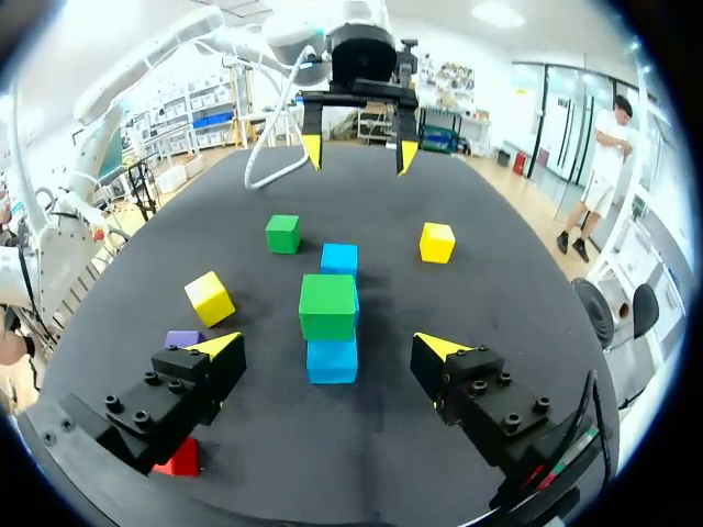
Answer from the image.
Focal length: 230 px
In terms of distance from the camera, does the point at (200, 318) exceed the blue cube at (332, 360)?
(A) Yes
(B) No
(A) Yes
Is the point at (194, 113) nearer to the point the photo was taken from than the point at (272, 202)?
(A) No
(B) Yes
(A) No
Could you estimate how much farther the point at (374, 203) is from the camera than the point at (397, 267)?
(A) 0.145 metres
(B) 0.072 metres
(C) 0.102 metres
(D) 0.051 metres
(C) 0.102 metres
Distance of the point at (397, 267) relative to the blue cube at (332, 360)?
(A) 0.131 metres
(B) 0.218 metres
(A) 0.131 metres
